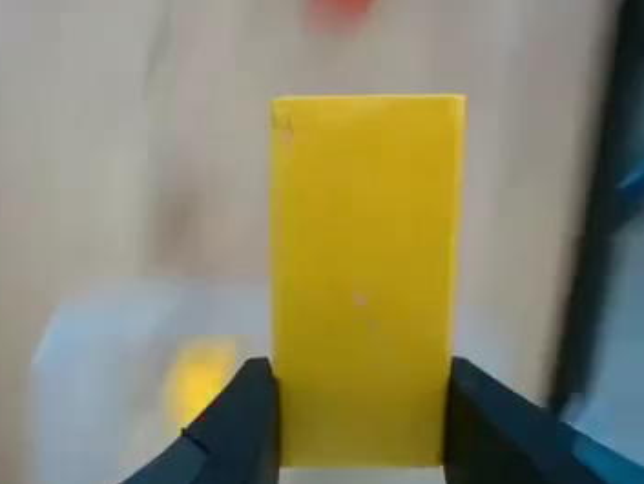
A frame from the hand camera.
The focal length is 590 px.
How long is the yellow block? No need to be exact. 0.06 m.
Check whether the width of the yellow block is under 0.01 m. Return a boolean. False
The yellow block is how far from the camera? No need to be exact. 0.09 m.
